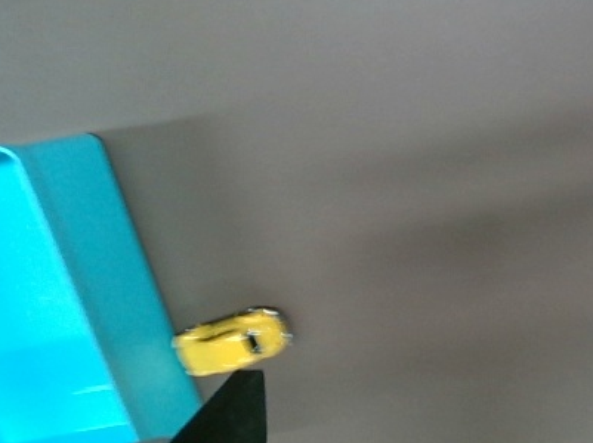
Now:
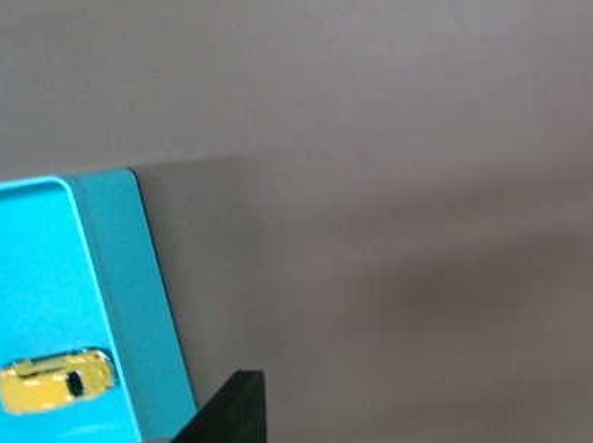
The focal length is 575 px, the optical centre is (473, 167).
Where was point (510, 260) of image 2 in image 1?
[495, 219]
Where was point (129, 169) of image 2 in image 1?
[92, 134]
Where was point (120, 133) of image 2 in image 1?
[82, 103]
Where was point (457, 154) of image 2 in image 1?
[432, 109]
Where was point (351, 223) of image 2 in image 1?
[325, 187]
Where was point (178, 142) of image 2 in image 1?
[141, 110]
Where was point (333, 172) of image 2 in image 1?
[302, 133]
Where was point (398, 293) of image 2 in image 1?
[380, 256]
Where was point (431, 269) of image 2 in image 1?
[412, 231]
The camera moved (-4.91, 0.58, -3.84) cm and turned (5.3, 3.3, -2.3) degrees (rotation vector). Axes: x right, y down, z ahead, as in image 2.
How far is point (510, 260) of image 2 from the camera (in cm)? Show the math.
Same point in image 1: (495, 219)
Lens distortion: small
Corrected for the turn = (495, 219) rotated by (-5.3, -3.3, 2.3) degrees = (459, 273)
Shift in x = 459 - 510 = -51 px
Pixels from centre = 459 - 473 = -14 px
Depth = (focal length * move right - pixels from centre * move ahead) / shift = (575 * (-4.91) - (-14) * (-3.84)) / (-51) = (-2823.25 - 53.76) / (-51) = -2877.01 / (-51) = 56.4 cm
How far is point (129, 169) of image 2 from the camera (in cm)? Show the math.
Same point in image 1: (92, 134)
Lens distortion: small
Corrected for the turn = (92, 134) rotated by (-5.3, -3.3, 2.3) degrees = (44, 170)
Shift in x = 44 - 129 = -85 px
Pixels from centre = 44 - 473 = -429 px
Depth = (focal length * move right - pixels from centre * move ahead) / shift = (575 * (-4.91) - (-429) * (-3.84)) / (-85) = (-2823.25 - 1647.36) / (-85) = -4470.61 / (-85) = 52.6 cm
